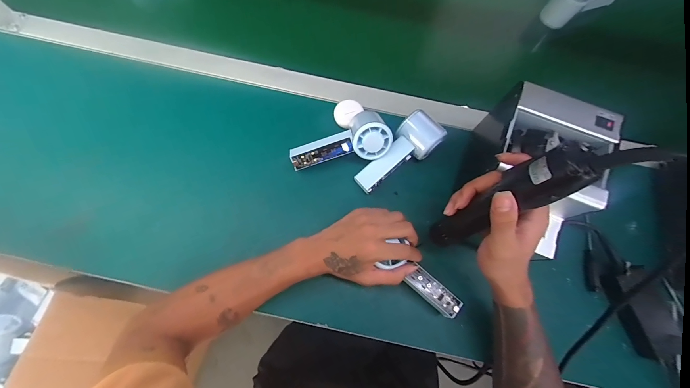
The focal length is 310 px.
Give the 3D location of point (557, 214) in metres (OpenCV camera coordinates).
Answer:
(0.266, 0.026, 0.382)

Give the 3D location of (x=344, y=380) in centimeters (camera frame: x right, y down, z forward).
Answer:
(0.0, 31.2, 51.3)

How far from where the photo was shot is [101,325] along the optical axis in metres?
0.408

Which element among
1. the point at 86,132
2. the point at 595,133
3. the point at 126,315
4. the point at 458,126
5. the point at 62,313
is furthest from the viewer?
the point at 86,132

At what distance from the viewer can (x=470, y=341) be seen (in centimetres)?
42.1

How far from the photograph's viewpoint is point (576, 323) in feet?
1.394

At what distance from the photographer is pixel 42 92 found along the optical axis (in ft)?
1.999

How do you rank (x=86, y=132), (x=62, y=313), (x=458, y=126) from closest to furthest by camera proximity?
(x=62, y=313) → (x=458, y=126) → (x=86, y=132)

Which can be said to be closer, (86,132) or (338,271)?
(338,271)

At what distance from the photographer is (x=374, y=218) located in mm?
395

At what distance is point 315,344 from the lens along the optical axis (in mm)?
538

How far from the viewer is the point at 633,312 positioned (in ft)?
1.306

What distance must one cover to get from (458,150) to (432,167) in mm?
53

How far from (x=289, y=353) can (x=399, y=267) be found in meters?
0.286

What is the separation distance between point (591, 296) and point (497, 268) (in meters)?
0.236

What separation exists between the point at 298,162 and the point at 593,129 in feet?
1.219

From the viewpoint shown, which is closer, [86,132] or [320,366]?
[320,366]

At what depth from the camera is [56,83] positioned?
0.610 metres

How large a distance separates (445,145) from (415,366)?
1.281ft

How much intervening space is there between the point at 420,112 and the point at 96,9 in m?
1.215

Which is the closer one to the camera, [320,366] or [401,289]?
[401,289]

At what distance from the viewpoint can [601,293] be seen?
1.399 ft

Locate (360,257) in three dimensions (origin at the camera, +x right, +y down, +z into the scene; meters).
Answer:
(0.019, 0.076, 0.368)
